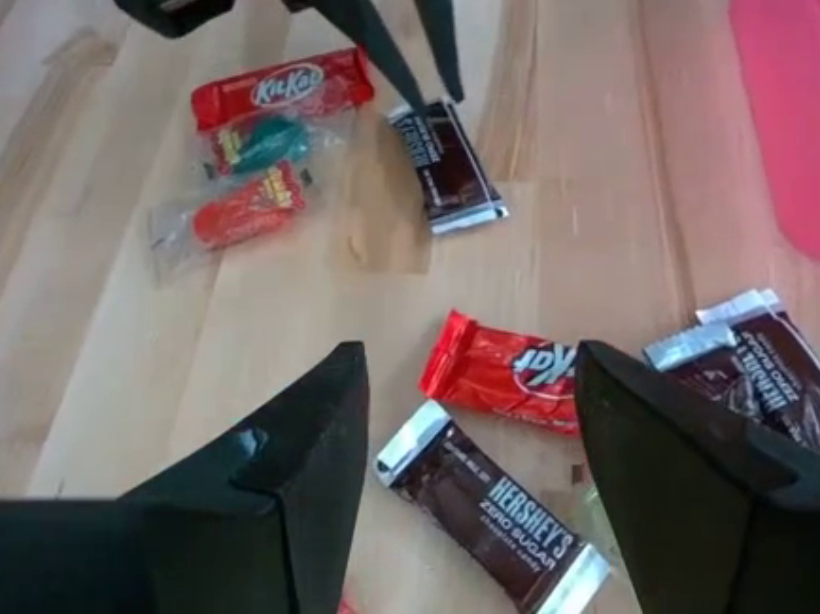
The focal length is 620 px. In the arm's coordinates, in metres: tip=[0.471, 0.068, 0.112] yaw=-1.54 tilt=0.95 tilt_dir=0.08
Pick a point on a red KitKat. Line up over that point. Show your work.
Red KitKat: at (503, 367)
Going straight down, the gripper lands at: (488, 510)
Offset right in the picture ≈ 0.007 m
Offset up in the picture ≈ 0.046 m
Picture right, in the arm's axes = (cos(yaw), sin(yaw)) = (cos(-1.54), sin(-1.54)) = (0.031, -1.000)
Picture up, in the arm's axes = (-sin(yaw), cos(yaw)) = (1.000, 0.031)
Move = offset right × picture right + offset up × picture up = 0.007 × (0.031, -1.000) + 0.046 × (1.000, 0.031) = (0.046, -0.006) m
Target = tip + move = (0.471, 0.068) + (0.046, -0.006) = (0.517, 0.062) m
Length of the move = √(0.046² + (-0.006)²) = 0.046 m
Already lined up (within 0.02 m)? 0.046 ≥ 0.02, so no
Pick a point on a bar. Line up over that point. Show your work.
Bar: at (448, 165)
Going straight down, the gripper lands at: (488, 510)
Offset right in the picture ≈ -0.011 m
Offset up in the picture ≈ 0.140 m
Picture right, in the arm's axes = (cos(yaw), sin(yaw)) = (cos(-1.54), sin(-1.54)) = (0.031, -1.000)
Picture up, in the arm's axes = (-sin(yaw), cos(yaw)) = (1.000, 0.031)
Move = offset right × picture right + offset up × picture up = -0.011 × (0.031, -1.000) + 0.140 × (1.000, 0.031) = (0.140, 0.015) m
Target = tip + move = (0.471, 0.068) + (0.140, 0.015) = (0.611, 0.083) m
Length of the move = √(0.140² + 0.015²) = 0.141 m
Already lined up (within 0.02 m)? 0.141 ≥ 0.02, so no
